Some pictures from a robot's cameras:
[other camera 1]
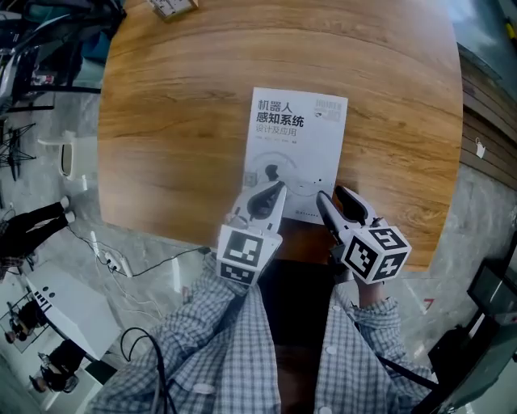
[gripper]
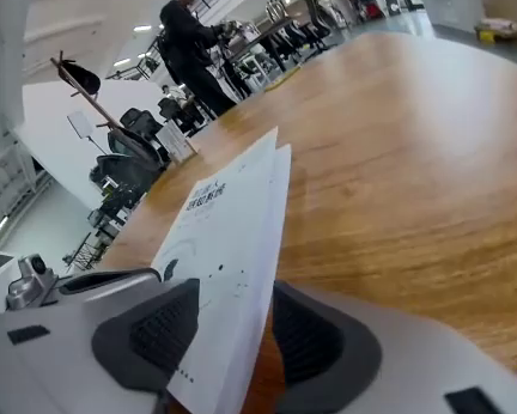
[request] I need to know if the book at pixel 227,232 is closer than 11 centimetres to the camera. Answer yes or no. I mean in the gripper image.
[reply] No
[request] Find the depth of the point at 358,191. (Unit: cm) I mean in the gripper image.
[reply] 13.7 centimetres
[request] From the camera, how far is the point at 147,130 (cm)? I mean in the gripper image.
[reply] 210.3 centimetres
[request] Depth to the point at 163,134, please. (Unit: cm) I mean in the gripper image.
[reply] 54.1 centimetres
